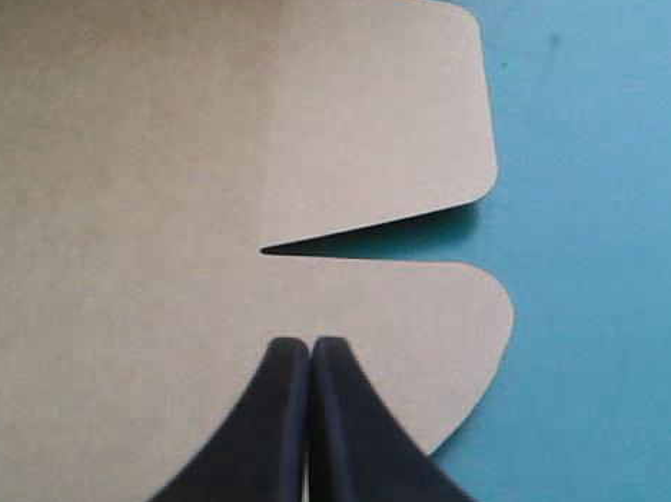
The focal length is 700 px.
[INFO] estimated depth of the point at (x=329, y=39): 14.5 inches
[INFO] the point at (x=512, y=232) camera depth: 12.1 inches
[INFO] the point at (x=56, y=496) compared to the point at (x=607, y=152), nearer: the point at (x=56, y=496)
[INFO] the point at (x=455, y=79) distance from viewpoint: 14.1 inches
